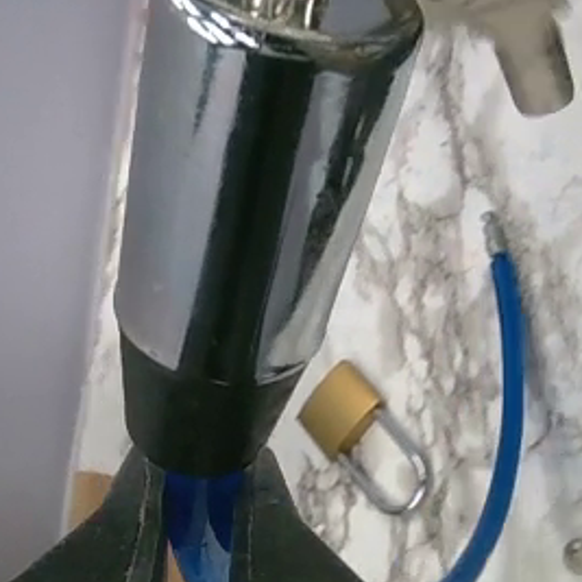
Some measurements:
**Between the brass padlock and the cylinder at 269,103, which is nearer the lens?
A. the cylinder
B. the brass padlock**
A. the cylinder

**Between the brass padlock at 345,404 and the cylinder at 269,103, what's the distance?
A. 100.7 cm
B. 50.9 cm
C. 199.4 cm**
B. 50.9 cm

**need width of the brass padlock
A. 7.6 cm
B. 4.8 cm**
B. 4.8 cm

**Along whichever side is longest, how long is the brass padlock?
A. 2.5 cm
B. 5.2 cm
C. 10.8 cm
D. 22.7 cm**
C. 10.8 cm

